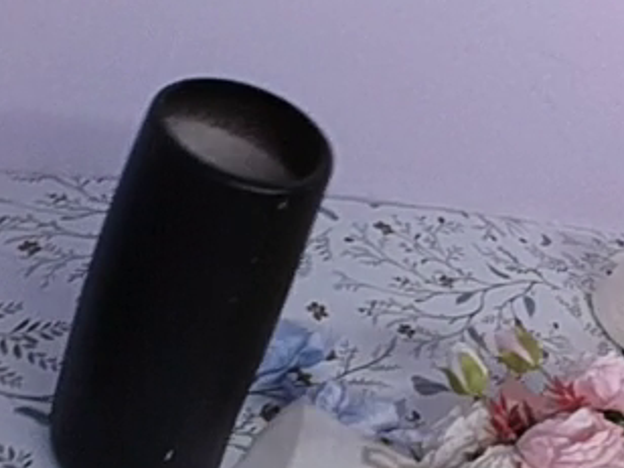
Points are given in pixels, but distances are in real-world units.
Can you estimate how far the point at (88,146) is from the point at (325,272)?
About 21.1 centimeters apart.

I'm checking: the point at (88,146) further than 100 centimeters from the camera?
Nope.

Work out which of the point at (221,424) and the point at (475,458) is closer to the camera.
The closer one is the point at (221,424).

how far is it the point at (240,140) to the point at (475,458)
Close to 24.5 centimeters.

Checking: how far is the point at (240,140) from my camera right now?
24.9 centimeters.

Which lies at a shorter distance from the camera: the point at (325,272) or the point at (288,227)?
The point at (288,227) is the nearer one.

